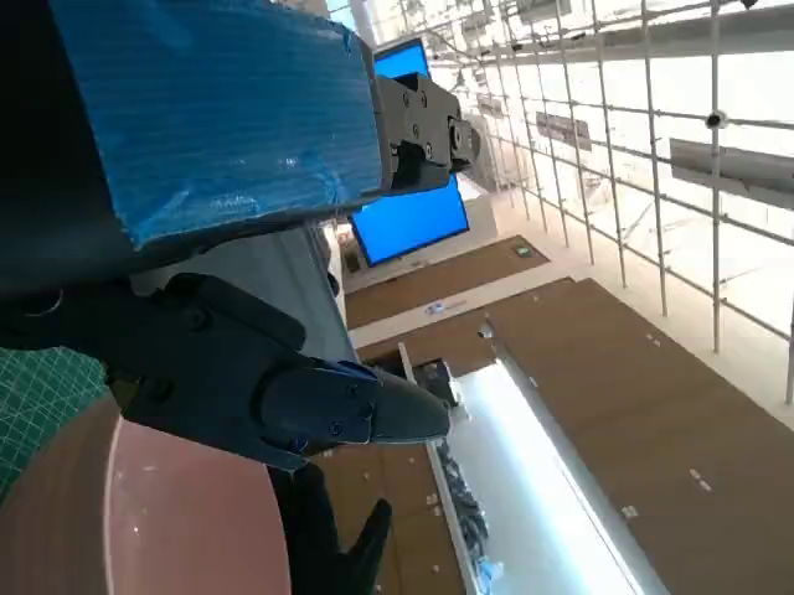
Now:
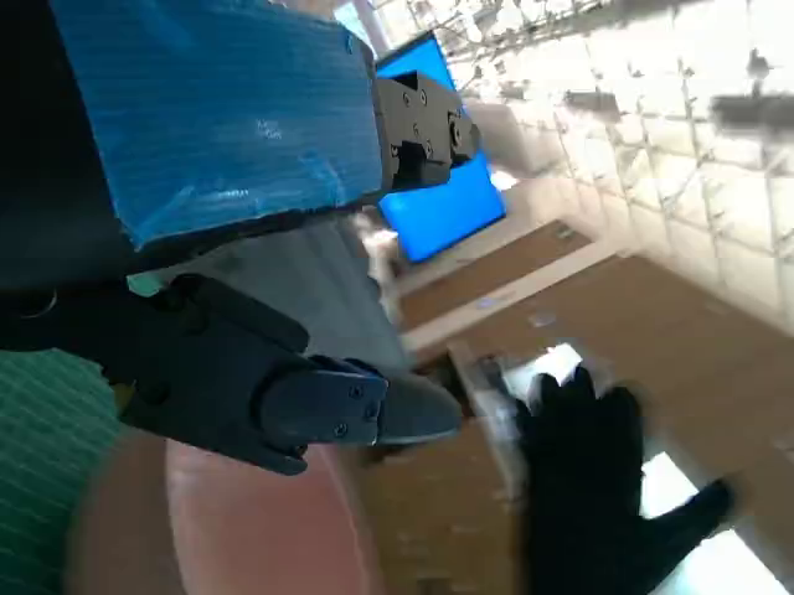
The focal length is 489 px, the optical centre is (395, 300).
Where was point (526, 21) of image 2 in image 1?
[512, 38]
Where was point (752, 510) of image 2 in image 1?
[664, 532]
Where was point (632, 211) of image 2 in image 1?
[590, 236]
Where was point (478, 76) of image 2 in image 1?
[460, 84]
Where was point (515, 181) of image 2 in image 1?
[481, 193]
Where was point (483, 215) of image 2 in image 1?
[447, 225]
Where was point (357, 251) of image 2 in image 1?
[322, 250]
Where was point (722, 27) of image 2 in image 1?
[691, 76]
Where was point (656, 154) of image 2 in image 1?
[619, 185]
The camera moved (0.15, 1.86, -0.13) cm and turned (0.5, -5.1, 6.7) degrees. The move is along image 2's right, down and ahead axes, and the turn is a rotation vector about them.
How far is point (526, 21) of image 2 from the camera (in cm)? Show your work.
In image 1: (512, 38)
Lens distortion: small
Without the rotation = (512, 38) rotated by (-0.5, 5.1, -6.7) degrees = (526, 23)
Disparity in y = 23 - 21 = 2 px, too small to triangulate
Depth ≈ 438.5 cm
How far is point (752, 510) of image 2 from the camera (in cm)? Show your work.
In image 1: (664, 532)
Lens distortion: small
Without the rotation = (664, 532) rotated by (-0.5, 5.1, -6.7) degrees = (753, 513)
Disparity in y = 513 - 510 = 3 px, too small to triangulate
Depth ≈ 201.7 cm
